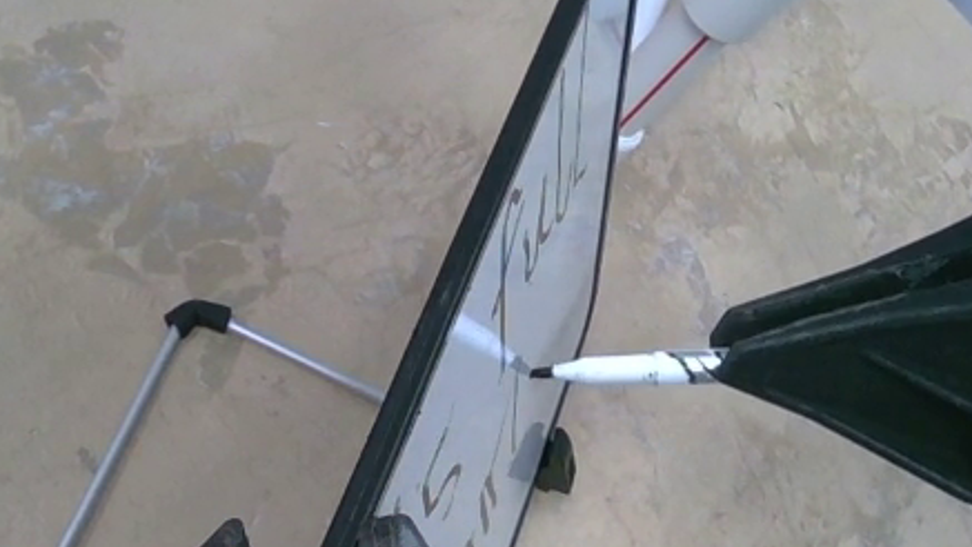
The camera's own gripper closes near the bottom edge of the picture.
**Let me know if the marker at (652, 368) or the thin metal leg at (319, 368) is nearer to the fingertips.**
The marker.

